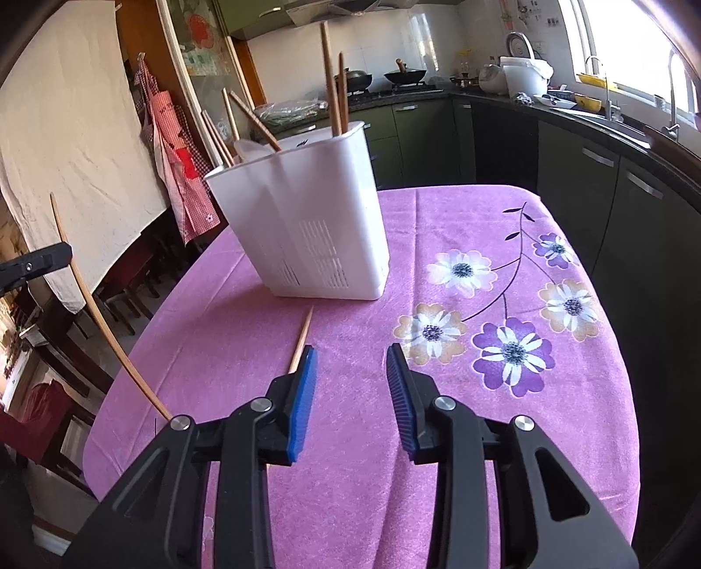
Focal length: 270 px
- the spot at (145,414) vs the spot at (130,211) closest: spot at (145,414)
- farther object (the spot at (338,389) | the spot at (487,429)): spot at (338,389)
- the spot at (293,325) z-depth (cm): 26.7
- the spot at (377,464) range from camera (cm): 15.2
